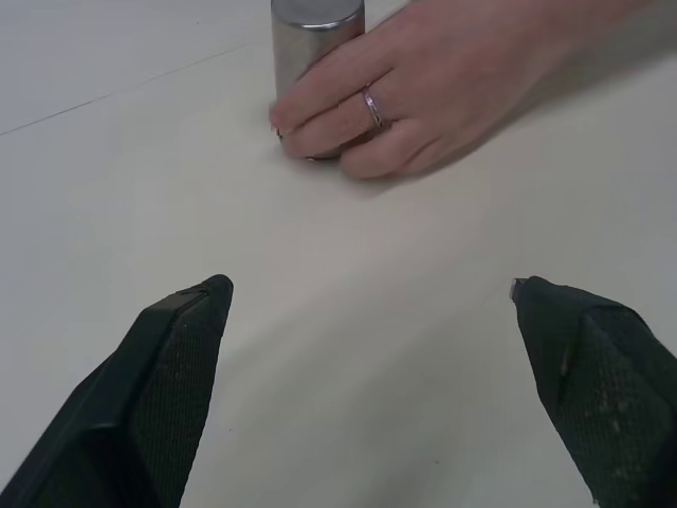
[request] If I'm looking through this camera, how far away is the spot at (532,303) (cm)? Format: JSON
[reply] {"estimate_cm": 9.1}
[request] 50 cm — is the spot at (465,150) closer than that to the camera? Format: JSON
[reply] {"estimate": true}
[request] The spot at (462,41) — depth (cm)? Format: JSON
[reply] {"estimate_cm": 20.4}
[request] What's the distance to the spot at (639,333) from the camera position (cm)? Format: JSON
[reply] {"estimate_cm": 6.7}
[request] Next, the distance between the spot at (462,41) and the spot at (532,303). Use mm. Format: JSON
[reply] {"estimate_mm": 163}
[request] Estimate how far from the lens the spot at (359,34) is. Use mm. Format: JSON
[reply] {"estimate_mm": 213}
